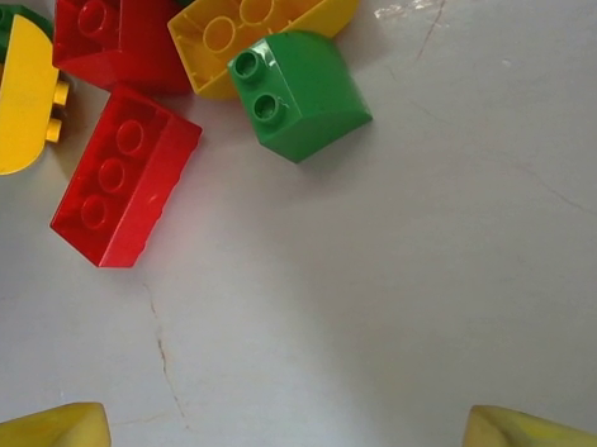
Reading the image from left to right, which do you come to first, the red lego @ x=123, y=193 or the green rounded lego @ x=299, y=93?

the red lego

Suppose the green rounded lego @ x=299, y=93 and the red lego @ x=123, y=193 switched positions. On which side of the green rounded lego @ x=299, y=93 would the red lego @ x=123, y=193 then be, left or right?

right

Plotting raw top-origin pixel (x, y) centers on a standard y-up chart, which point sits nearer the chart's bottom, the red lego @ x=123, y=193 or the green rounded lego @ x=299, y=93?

the green rounded lego

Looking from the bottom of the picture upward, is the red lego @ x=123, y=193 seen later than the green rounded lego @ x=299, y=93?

no

